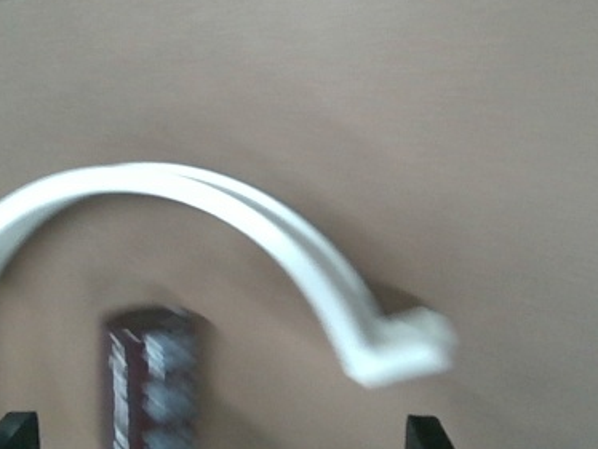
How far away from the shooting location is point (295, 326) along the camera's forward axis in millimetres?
207

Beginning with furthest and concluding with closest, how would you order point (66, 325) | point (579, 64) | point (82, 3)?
point (66, 325) → point (82, 3) → point (579, 64)

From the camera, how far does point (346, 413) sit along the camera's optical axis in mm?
209

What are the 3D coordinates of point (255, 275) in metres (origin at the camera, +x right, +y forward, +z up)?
(-0.015, 0.206, -0.017)

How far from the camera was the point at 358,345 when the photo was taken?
0.182m

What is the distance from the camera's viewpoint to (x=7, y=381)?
231 mm

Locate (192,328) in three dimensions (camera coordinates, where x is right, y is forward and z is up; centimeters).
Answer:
(-3.7, 21.2, -3.6)

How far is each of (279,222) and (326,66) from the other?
0.050 metres

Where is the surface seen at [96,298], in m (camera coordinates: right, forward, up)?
(-0.072, 0.218, -0.026)

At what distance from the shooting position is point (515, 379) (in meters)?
0.197

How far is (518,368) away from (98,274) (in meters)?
0.143

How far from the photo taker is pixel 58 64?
205 mm

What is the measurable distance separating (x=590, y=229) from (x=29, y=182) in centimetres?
18.4

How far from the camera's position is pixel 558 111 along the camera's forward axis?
0.182 meters

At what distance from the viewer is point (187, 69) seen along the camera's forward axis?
0.648ft

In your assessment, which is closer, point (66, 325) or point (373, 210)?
point (373, 210)

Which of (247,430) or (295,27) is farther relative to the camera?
(247,430)

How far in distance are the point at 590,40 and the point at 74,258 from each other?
178 millimetres

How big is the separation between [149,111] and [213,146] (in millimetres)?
25

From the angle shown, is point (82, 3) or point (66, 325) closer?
point (82, 3)

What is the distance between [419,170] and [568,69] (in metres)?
0.050

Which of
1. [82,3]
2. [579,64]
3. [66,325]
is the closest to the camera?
[579,64]

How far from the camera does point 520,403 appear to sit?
19.8 cm
